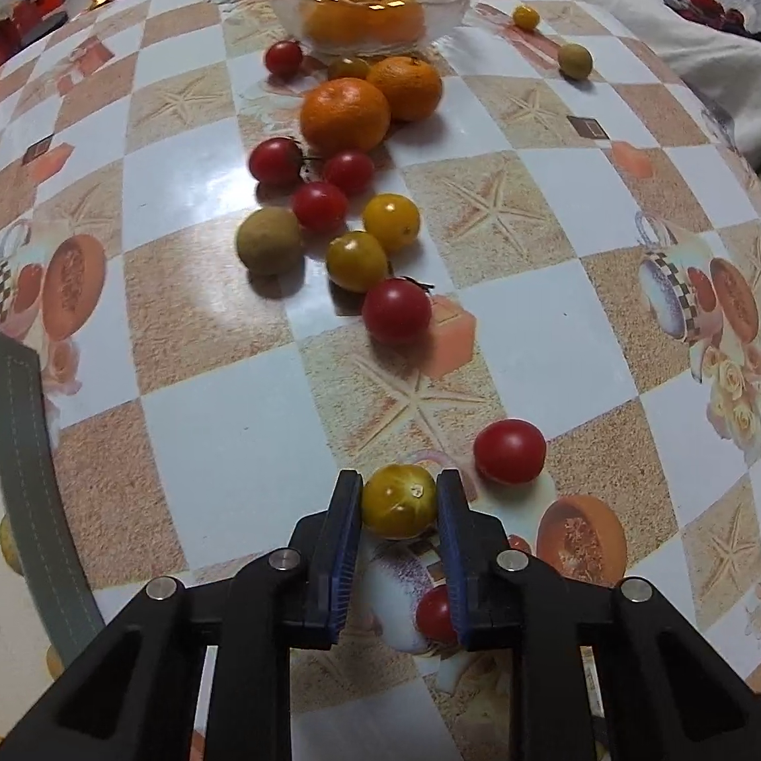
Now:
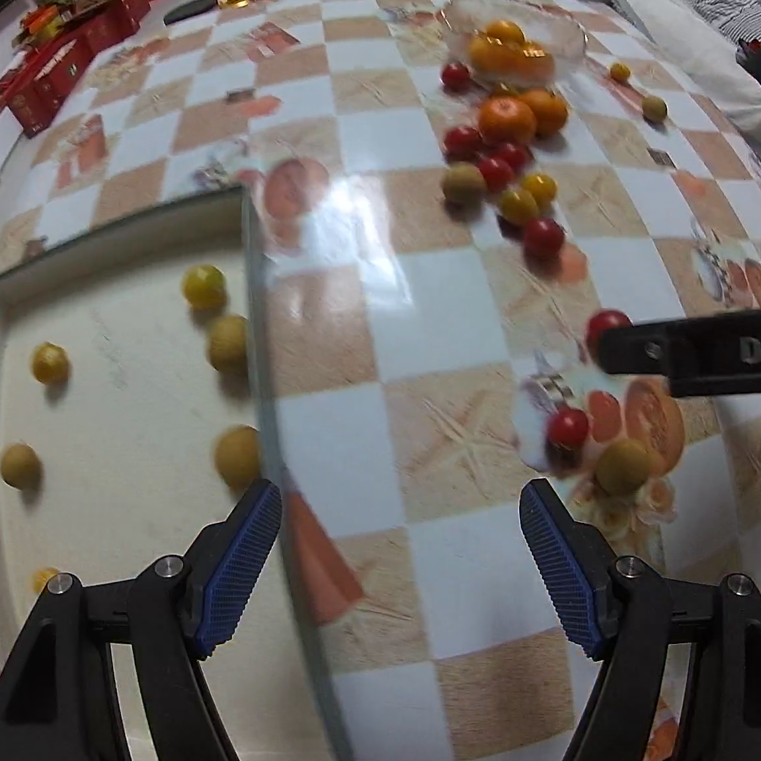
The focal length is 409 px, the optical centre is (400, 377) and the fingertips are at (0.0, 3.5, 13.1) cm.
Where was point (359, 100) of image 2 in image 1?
[156, 125]
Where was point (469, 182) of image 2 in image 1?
[262, 240]
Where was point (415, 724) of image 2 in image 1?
out of view
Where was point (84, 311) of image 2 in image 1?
out of view
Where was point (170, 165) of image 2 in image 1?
out of view
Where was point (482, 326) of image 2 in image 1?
[310, 480]
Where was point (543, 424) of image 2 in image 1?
[415, 598]
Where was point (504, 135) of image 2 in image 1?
[339, 138]
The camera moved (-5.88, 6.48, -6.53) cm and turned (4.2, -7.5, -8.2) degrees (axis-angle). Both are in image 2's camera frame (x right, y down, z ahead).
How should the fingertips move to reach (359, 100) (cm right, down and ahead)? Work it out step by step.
Same point in image 1: (156, 125)
Lens distortion: too large to triangulate
Estimated depth ≈ 25.0 cm
Right of the camera ≈ -3.0 cm
Down from the camera ≈ -20.4 cm
From the fingertips = (right, down, depth) − fingertips = (-3.0, -20.4, 25.0) − (0.0, 3.5, 13.1) = (-3.0, -23.9, 11.9) cm
Between the fingers? no
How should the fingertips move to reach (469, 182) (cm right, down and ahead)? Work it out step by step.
Same point in image 1: (262, 240)
Lens distortion: too large to triangulate
Estimated depth ≈ 20.3 cm
Right of the camera ≈ 3.8 cm
Down from the camera ≈ -10.7 cm
From the fingertips = (right, down, depth) − fingertips = (3.8, -10.7, 20.3) − (0.0, 3.5, 13.1) = (3.8, -14.2, 7.2) cm
Between the fingers? no
